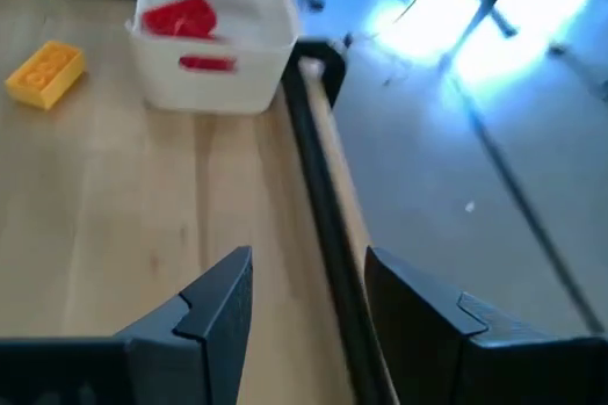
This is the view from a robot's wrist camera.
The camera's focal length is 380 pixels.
Quick question, how long is the yellow-orange block? Answer in cm. No need to be exact. Format: JSON Answer: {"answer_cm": 7}
Looking at this photo, what's the depth of the yellow-orange block? Answer in cm. No need to be exact. Format: JSON Answer: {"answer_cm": 32}
